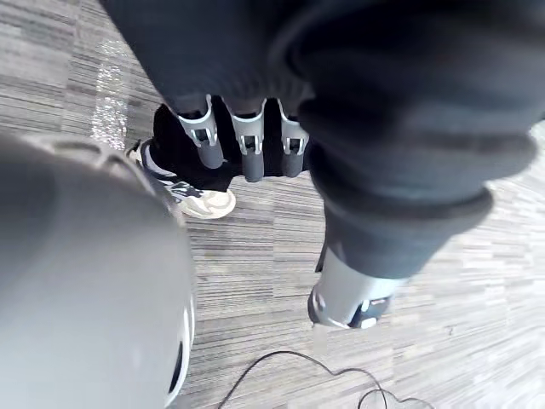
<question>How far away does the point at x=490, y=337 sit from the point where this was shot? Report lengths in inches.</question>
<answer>From the lens, the point at x=490, y=337 is about 50.1 in away.</answer>
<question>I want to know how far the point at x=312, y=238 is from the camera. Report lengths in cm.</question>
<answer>In camera coordinates, the point at x=312, y=238 has a depth of 77.2 cm.</answer>
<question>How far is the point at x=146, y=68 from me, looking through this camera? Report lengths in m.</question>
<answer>The camera sees the point at x=146, y=68 at a depth of 0.072 m.</answer>
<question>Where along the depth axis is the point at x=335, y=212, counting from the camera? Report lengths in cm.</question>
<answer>The camera is separated from the point at x=335, y=212 by 7.2 cm.</answer>
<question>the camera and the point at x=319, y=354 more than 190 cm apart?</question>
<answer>No</answer>
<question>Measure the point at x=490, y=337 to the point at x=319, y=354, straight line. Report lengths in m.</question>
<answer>The distance separating the point at x=490, y=337 and the point at x=319, y=354 is roughly 1.092 m.</answer>
